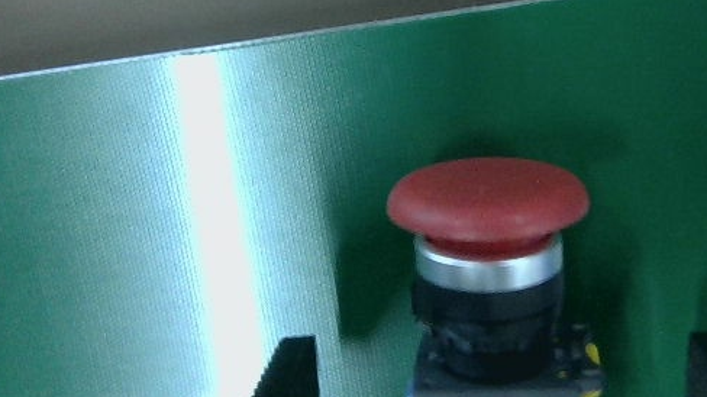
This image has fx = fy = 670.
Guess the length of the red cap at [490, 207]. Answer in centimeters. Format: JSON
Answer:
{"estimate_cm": 4.2}
